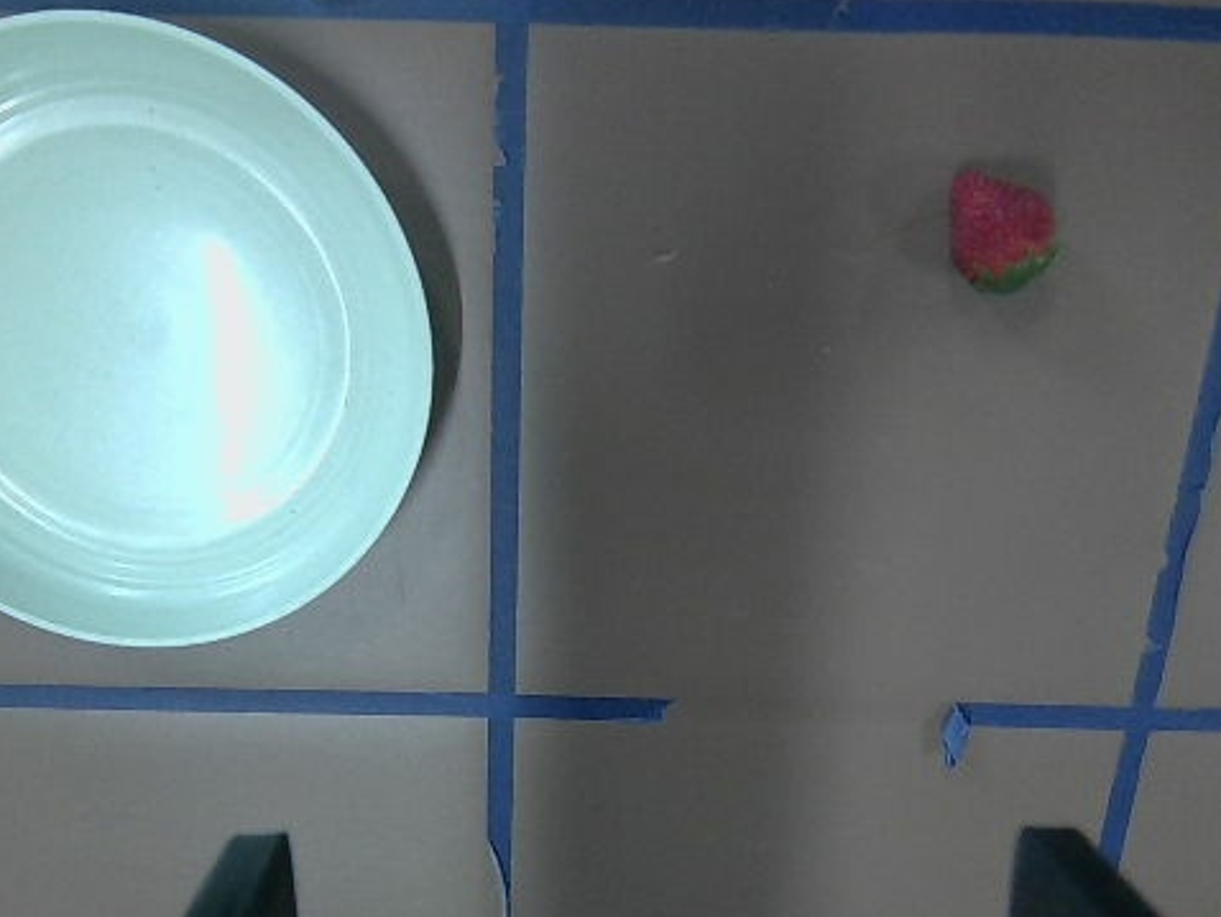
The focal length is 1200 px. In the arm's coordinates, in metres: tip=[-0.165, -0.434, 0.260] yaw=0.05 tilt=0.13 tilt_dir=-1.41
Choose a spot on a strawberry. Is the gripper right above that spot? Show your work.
Strawberry: at (1000, 218)
Spot straight below the gripper: (602, 430)
Error right in the image ≈ 0.121 m
Error up in the image ≈ 0.068 m
Image right, in the arm's axes = (cos(yaw), sin(yaw)) = (cos(0.05), sin(0.05)) = (0.999, 0.050)
Image up, in the arm's axes = (-sin(yaw), cos(yaw)) = (-0.050, 0.999)
Move = error right * image right + error up * image up = 0.121 * (0.999, 0.050) + 0.068 * (-0.050, 0.999) = (0.117, 0.074) m
New position = tip + move = (-0.165, -0.434) + (0.117, 0.074) = (-0.048, -0.360) m
Distance to move = sqrt(0.117^2 + 0.074^2) = 0.138 m
Lined up (within 0.02 m)? 0.138 >= 0.02, so no
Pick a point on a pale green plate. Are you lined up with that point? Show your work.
Pale green plate: at (111, 300)
Spot straight below the gripper: (602, 430)
Error right in the image ≈ -0.159 m
Error up in the image ≈ 0.048 m
Image right, in the arm's axes = (cos(yaw), sin(yaw)) = (cos(0.05), sin(0.05)) = (0.999, 0.050)
Image up, in the arm's axes = (-sin(yaw), cos(yaw)) = (-0.050, 0.999)
Move = error right * image right + error up * image up = -0.159 * (0.999, 0.050) + 0.048 * (-0.050, 0.999) = (-0.161, 0.040) m
New position = tip + move = (-0.165, -0.434) + (-0.161, 0.040) = (-0.326, -0.394) m
Distance to move = sqrt((-0.161)^2 + 0.040^2) = 0.166 m
Lined up (within 0.02 m)? 0.166 >= 0.02, so no
